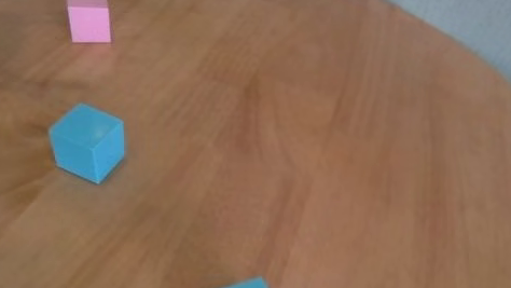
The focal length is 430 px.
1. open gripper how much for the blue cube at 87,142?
That'd be about 2 in.
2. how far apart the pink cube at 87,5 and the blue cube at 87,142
approx 6 in
